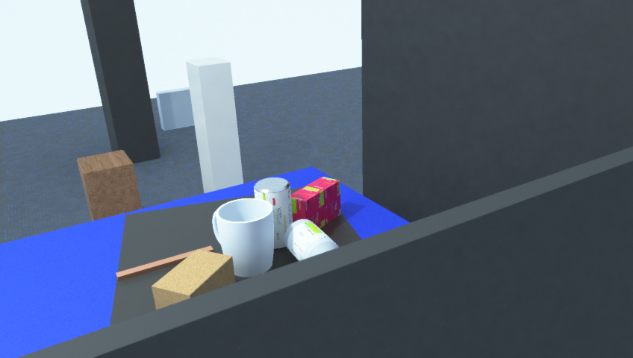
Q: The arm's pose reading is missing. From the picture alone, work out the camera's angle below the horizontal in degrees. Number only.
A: 22
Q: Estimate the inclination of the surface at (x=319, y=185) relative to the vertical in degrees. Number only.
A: 90
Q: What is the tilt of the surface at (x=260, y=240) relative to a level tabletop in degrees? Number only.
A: 87
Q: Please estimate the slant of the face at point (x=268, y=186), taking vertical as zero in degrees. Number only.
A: 88
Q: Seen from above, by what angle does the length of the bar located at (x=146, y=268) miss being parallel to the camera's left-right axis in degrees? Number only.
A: 29
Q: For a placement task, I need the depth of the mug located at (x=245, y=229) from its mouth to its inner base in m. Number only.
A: 0.10
